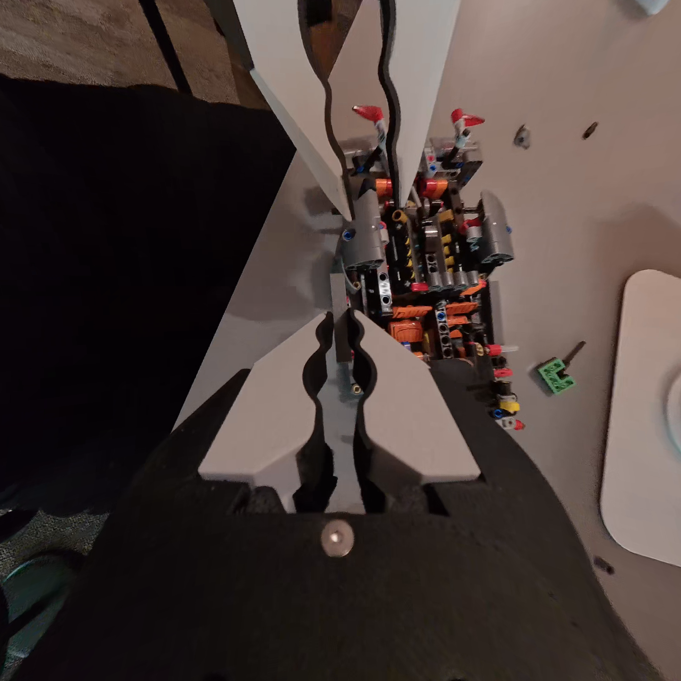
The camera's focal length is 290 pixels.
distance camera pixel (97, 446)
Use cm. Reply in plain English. About 26.1 cm from the camera.
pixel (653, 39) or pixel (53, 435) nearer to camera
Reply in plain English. Pixel (53, 435) is nearer the lens.
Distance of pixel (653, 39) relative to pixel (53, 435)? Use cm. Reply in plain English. Estimated: 68.8 cm.
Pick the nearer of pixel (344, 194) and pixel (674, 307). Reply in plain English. Should be pixel (344, 194).
